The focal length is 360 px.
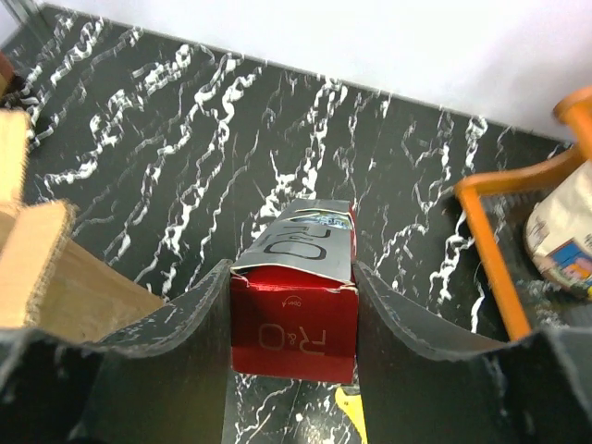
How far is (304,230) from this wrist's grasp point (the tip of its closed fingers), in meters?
0.035

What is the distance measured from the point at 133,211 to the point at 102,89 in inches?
8.49

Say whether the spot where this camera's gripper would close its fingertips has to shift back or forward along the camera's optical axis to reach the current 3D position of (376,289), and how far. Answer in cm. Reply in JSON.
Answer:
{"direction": "back", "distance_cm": 4.0}

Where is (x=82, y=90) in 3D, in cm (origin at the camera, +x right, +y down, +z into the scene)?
(-31.5, -19.7, 52.0)

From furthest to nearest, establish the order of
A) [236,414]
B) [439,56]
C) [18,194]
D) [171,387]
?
1. [439,56]
2. [236,414]
3. [18,194]
4. [171,387]

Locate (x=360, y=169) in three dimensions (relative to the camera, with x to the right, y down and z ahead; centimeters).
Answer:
(8.0, -7.4, 47.6)

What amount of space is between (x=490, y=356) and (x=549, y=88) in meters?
0.536

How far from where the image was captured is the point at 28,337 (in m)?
0.037

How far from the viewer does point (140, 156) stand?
0.475m

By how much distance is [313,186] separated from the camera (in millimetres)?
464

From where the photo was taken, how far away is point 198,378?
0.084m

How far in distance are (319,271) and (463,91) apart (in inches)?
18.56

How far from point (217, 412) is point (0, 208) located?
18.2cm

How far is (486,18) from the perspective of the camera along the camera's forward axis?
40.1cm

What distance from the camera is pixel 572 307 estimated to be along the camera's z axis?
1.321 feet

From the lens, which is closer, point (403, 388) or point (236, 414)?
point (403, 388)

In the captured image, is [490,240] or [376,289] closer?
[376,289]

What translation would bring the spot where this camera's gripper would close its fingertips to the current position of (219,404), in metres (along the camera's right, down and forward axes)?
(-0.022, 0.034, -0.042)

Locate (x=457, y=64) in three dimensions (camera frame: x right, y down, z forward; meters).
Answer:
(0.203, -0.208, 0.462)

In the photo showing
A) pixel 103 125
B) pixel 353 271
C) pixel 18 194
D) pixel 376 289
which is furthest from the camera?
pixel 103 125

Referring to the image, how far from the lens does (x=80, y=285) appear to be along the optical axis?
0.235 m

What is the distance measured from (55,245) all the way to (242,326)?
100mm

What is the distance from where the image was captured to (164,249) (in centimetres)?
42.2

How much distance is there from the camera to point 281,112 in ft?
1.685

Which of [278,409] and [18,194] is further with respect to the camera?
[278,409]

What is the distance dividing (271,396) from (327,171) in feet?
0.900

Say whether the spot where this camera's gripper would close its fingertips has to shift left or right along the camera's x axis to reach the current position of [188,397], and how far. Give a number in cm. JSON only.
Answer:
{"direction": "left", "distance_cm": 2.2}
